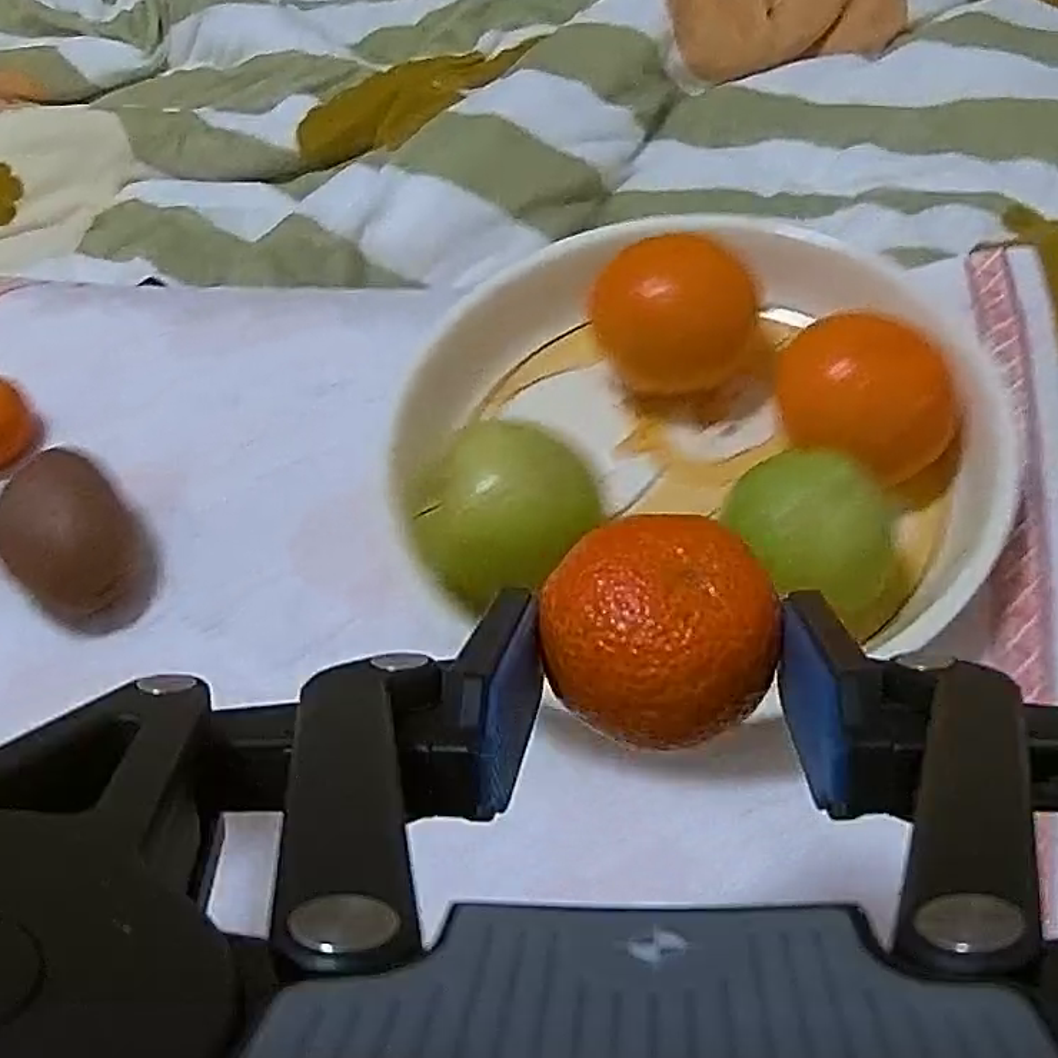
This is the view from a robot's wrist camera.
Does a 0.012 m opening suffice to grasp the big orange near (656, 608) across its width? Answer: nope
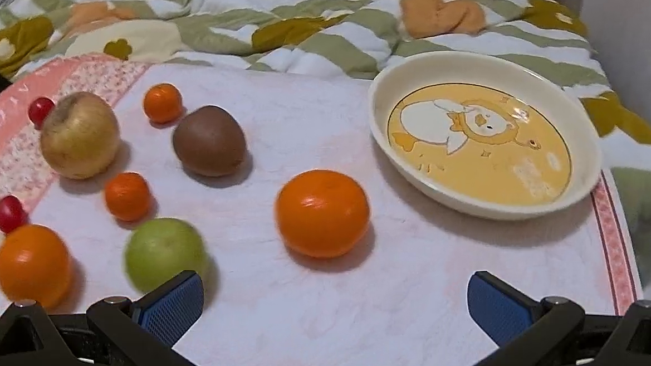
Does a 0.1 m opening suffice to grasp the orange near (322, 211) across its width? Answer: yep
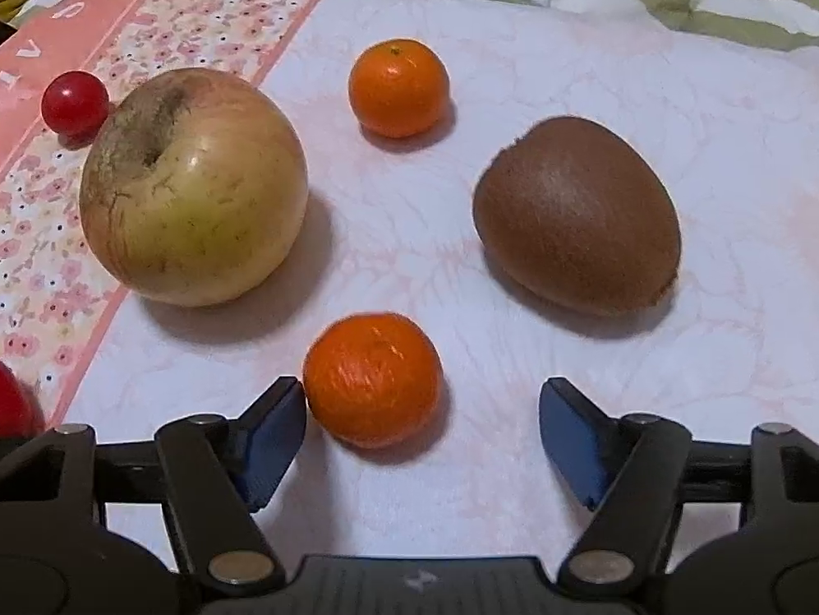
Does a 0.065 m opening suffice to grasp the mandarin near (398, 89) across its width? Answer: yep
